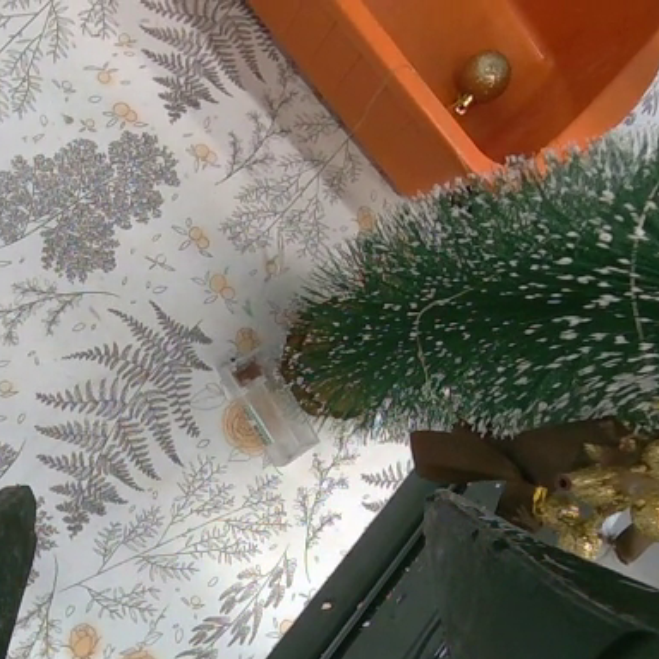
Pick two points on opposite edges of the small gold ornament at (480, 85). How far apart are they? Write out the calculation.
Real span ≈ 3.4 cm
Opposite edges: (468, 60), (488, 100)
Apparent span = √((488 - 468)² + (100 - 60)²) = 45 px
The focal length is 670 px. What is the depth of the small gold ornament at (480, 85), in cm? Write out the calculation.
Distance = focal length · real span / apparent span = 670 · 3.4 / 45 = 50.6 cm
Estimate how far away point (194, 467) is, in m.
0.439
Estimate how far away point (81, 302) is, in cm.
42.5
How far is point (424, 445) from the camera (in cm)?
23.5
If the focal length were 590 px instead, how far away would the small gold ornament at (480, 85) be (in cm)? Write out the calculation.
Distance = focal length · real span / apparent span = 590 · 3.4 / 45 = 44.6 cm
